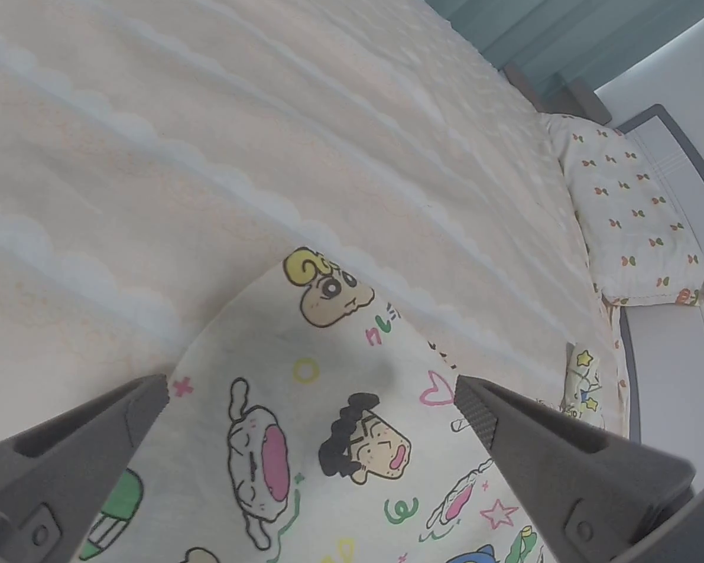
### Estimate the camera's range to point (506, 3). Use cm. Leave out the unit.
81.6

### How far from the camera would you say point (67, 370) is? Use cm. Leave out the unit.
8.0

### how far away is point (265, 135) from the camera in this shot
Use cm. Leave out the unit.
16.1

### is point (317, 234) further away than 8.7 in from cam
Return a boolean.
false

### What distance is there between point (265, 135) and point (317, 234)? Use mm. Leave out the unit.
67

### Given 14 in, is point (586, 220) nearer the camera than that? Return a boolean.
false

